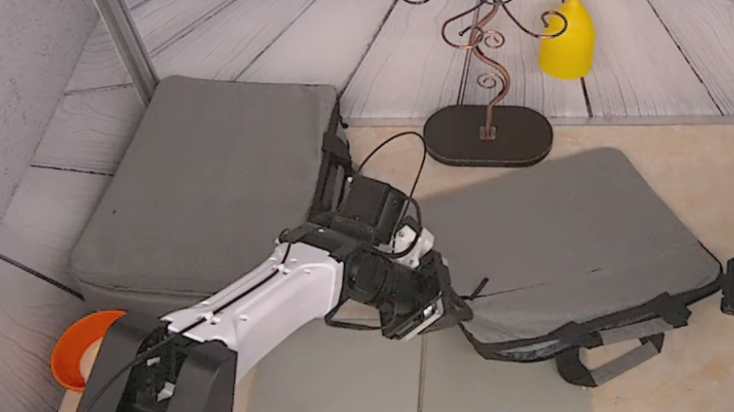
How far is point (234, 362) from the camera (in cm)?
48.2
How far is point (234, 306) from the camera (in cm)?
54.4
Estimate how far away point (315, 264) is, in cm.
63.3
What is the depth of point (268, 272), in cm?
60.0
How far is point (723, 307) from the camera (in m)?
0.86
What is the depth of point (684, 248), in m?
1.03
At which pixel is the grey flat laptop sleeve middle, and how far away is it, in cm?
(189, 200), 102.7 cm
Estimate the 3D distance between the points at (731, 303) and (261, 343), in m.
0.56
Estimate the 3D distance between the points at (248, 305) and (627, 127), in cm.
84.7
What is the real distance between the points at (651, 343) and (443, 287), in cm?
33.7
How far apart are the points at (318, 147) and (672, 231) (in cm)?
55.3
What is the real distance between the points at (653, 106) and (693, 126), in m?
0.08
